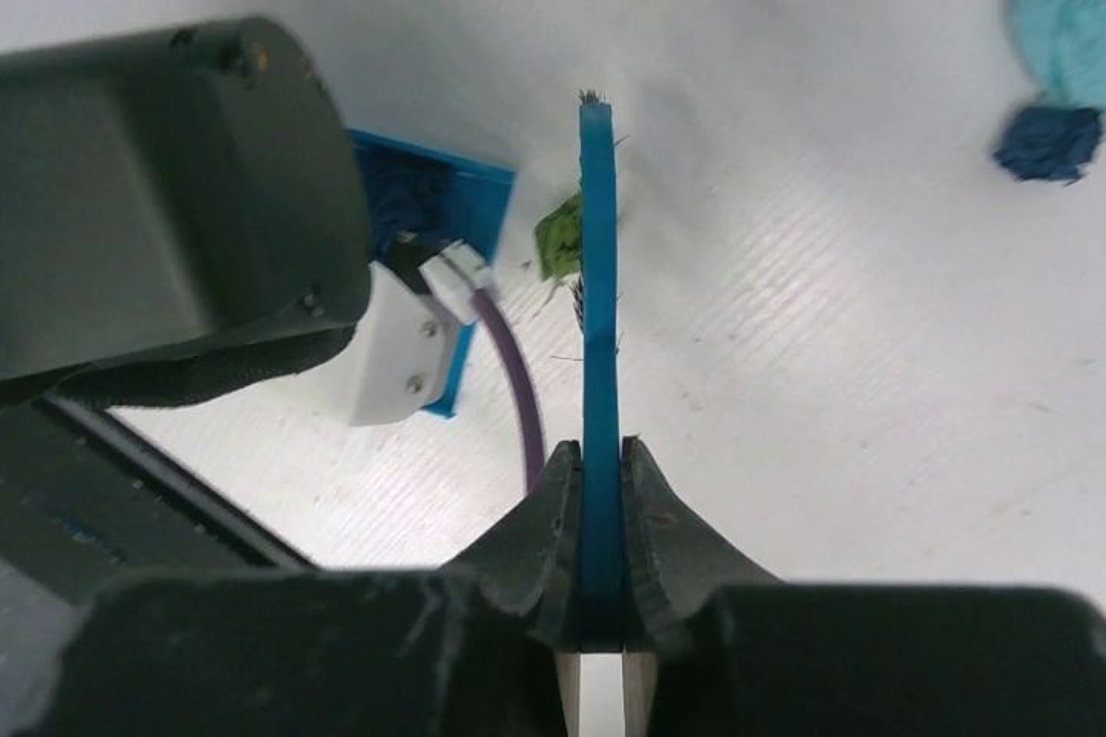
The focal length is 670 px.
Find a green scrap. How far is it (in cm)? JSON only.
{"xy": [561, 237], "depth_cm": 28.8}
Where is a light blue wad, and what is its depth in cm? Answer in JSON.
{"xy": [1086, 46], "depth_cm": 23.1}
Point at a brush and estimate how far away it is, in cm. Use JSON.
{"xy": [598, 277], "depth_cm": 11.9}
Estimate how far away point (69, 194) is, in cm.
9.3
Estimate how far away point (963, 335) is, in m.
0.294
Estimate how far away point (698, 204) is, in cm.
28.8
